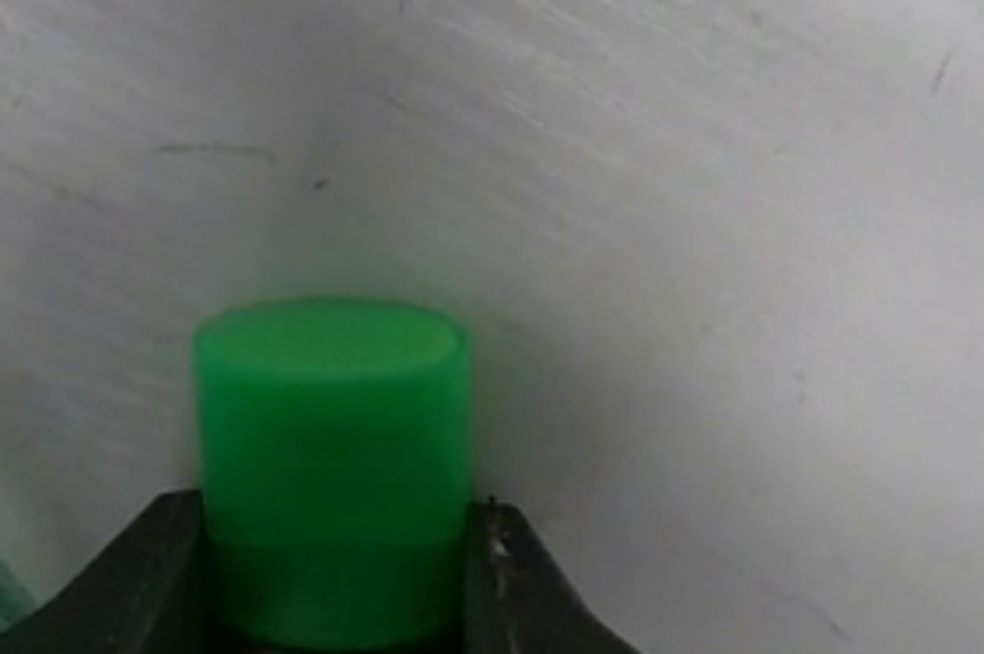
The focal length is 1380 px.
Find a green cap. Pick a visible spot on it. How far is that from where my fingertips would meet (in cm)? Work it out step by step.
Where the fingertips would meet: pixel (340, 531), depth ~ 14.9 cm
Green cap: pixel (334, 400), depth ~ 12.2 cm
Forward = object depth - fingertip depth = 12.2 - 14.9 = -2.7 cm
Right of the fingertips ~ 0.0 cm
Down from the fingertips ~ -1.5 cm
Total distance = sqrt(forward**2 + right**2 + down**2) = sqrt((-2.7)**2 + 0.0**2 + (-1.5)**2) = 3.1 cm
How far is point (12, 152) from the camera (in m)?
0.131
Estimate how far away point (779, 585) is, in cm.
15.6
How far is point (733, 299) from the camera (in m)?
0.138
